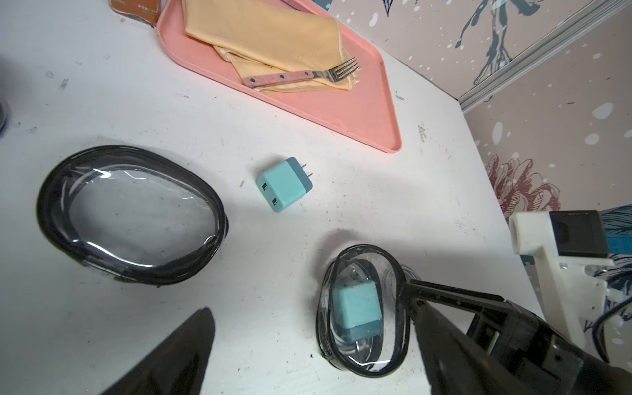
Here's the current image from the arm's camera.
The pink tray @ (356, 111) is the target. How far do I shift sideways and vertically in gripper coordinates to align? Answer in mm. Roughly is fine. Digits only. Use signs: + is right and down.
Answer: [73, -32]
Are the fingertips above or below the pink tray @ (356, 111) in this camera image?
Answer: below
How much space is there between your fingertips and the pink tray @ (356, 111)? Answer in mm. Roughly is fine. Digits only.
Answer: 352
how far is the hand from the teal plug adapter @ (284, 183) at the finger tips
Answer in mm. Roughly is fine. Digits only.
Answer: 148
